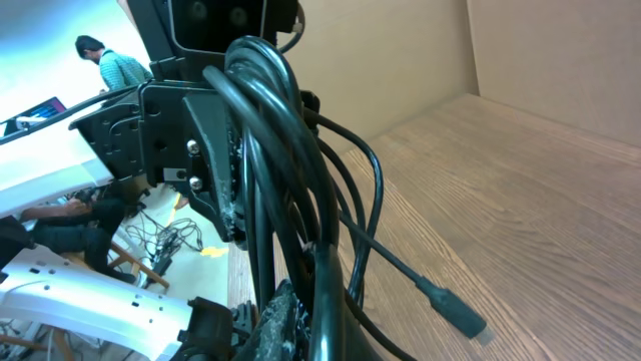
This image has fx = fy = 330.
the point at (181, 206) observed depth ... 3.33 meters
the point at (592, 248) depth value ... 0.46 meters
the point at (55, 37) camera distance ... 2.91 meters
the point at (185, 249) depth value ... 2.69 meters
